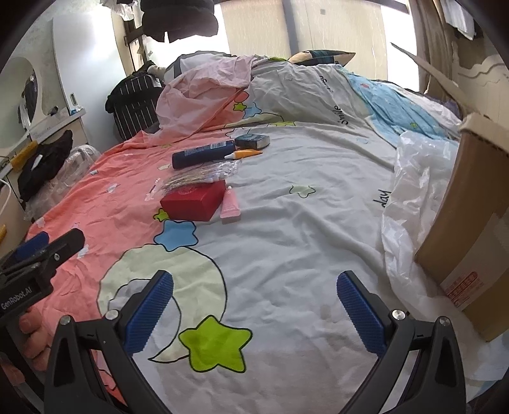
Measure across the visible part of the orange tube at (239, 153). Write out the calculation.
Actual size ~ 6.8 cm
Edges: (224, 157), (258, 150)
Size in the image = sqrt((258 - 224)**2 + (157 - 150)**2) = 35 px
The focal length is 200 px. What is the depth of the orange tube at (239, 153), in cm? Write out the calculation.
Depth = focal length * actual size / size in the image = 200 * 6.8 / 35 = 38.9 cm
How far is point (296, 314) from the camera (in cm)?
14.7
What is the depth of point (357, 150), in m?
0.331
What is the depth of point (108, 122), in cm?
86.3
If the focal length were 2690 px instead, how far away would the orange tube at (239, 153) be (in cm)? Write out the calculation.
Depth = focal length * actual size / size in the image = 2690 * 6.8 / 35 = 522.6 cm
